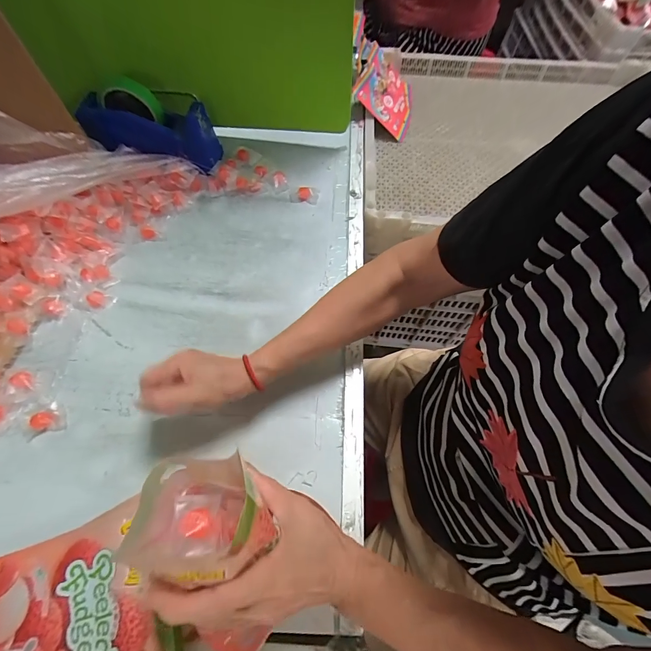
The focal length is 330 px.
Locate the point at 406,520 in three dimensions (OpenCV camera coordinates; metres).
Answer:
(0.113, 0.273, 0.458)

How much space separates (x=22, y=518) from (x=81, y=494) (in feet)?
0.202

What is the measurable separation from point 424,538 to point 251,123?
0.926 m

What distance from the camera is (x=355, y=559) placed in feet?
0.839

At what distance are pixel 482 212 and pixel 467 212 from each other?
2.0cm

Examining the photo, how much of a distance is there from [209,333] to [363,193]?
38.0cm

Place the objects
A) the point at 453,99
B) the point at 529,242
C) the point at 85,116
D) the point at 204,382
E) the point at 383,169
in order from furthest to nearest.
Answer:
1. the point at 453,99
2. the point at 383,169
3. the point at 85,116
4. the point at 204,382
5. the point at 529,242

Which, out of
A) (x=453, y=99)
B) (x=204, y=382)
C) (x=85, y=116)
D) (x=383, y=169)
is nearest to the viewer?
(x=204, y=382)

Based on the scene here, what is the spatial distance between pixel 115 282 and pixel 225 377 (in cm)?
29.9

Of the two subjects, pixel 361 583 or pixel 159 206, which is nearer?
pixel 361 583

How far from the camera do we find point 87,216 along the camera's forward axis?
519 mm

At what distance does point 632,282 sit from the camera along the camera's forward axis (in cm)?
18.7

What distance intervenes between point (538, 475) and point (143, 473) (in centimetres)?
40.6

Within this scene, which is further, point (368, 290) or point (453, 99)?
point (453, 99)

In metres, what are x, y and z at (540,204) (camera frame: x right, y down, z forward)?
(0.153, -0.086, 0.232)

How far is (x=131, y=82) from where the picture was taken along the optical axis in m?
0.518

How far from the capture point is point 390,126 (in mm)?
732

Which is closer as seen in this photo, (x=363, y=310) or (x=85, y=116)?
(x=363, y=310)

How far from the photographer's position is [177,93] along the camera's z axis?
0.628m

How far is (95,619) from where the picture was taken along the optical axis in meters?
0.314

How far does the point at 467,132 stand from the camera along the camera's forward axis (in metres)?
0.753

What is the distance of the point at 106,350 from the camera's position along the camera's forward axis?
1.488 ft

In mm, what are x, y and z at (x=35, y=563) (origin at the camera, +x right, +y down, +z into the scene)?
(-294, 241, 332)
